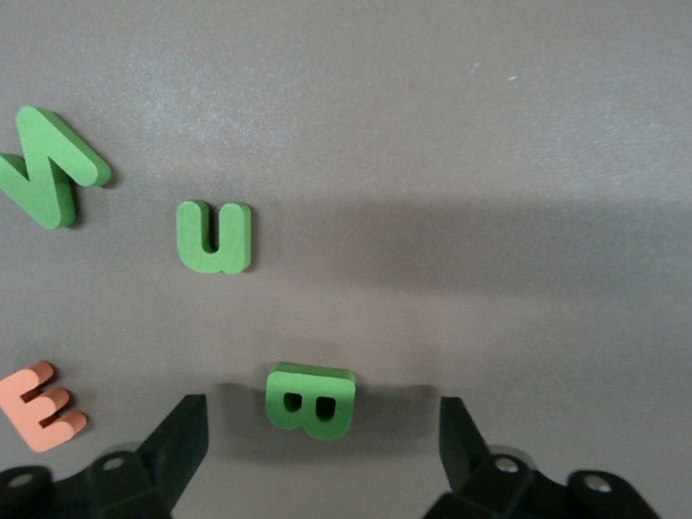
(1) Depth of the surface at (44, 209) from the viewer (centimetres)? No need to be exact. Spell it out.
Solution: fourteen centimetres
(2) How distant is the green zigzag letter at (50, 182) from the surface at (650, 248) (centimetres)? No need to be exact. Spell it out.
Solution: twenty centimetres
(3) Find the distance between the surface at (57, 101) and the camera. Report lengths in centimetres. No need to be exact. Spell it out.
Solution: fourteen centimetres
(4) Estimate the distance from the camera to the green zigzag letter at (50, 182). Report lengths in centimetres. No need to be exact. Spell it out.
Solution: fourteen centimetres
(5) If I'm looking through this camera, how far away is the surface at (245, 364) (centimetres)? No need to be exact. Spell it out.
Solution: sixteen centimetres
